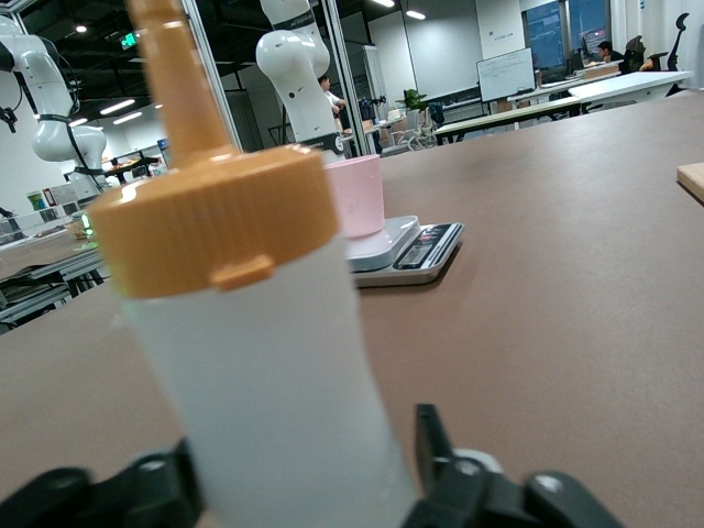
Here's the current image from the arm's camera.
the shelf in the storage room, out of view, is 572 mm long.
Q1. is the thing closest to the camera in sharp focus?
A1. no, the bottle up close looks soft and blurry.

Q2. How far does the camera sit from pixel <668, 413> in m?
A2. 0.199 m

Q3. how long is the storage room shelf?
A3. 572 mm

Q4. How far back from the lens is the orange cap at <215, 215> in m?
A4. 0.083 m

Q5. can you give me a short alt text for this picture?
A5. a gripper holds a squeeze bottle over a brown table, with a pink cup on a scale and white robot arms behind it.

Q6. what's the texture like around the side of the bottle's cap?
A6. it has fine vertical ridges running around its side.

